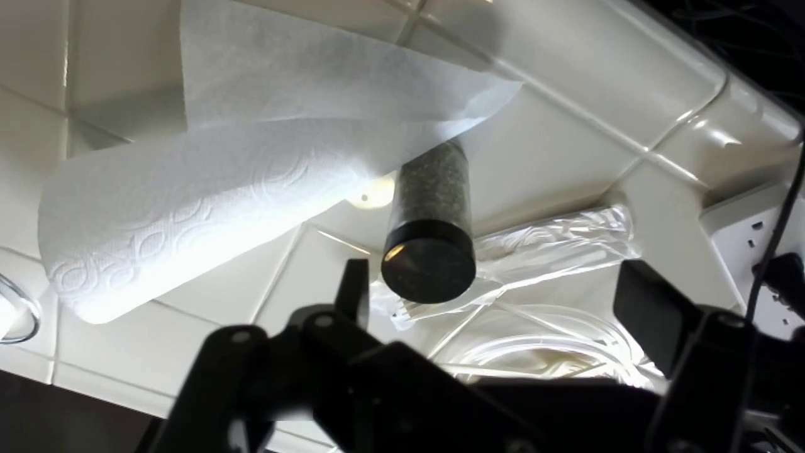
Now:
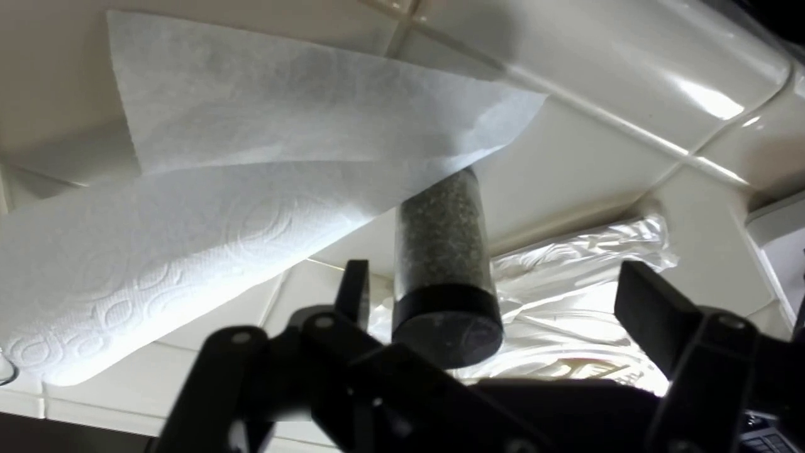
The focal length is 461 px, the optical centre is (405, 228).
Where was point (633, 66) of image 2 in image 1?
[596, 66]
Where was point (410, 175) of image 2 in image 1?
[408, 136]
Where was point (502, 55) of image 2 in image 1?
[489, 48]
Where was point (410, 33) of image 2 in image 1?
[417, 27]
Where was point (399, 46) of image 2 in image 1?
[408, 37]
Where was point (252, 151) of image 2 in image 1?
[280, 118]
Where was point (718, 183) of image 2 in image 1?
[674, 179]
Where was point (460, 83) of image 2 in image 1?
[455, 71]
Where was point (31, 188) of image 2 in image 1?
[90, 141]
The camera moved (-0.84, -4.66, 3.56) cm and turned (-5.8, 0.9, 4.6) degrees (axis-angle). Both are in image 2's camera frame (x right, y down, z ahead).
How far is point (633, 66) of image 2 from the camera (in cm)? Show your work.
In image 1: (596, 66)
Lens distortion: small
With the camera's turn undone = (596, 66) rotated by (5.8, -0.9, -4.6) degrees = (580, -3)
Parallax in y = -3 - 66 = -69 px
Pixels from centre = -3 - 228 = -231 px
Depth = (focal length * move down - pixels from centre * move ahead) / parallax = (461 * (-4.66) - (-231) * 3.56) / (-69) = (-2148.26 - (-822.36)) / (-69) = -1325.9 / (-69) = 19.2 cm
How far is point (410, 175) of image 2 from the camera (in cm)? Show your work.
In image 1: (408, 136)
Lens distortion: small
With the camera's turn undone = (408, 136) rotated by (5.8, -0.9, -4.6) degrees = (391, 87)
Parallax in y = 87 - 175 = -88 px
Pixels from centre = 87 - 228 = -141 px
Depth = (focal length * move down - pixels from centre * move ahead) / parallax = (461 * (-4.66) - (-141) * 3.56) / (-88) = (-2148.26 - (-501.96)) / (-88) = -1646.3 / (-88) = 18.7 cm
